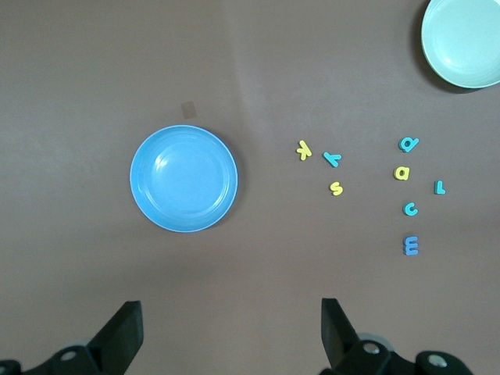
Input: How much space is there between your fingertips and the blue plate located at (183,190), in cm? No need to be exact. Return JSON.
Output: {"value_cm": 43}
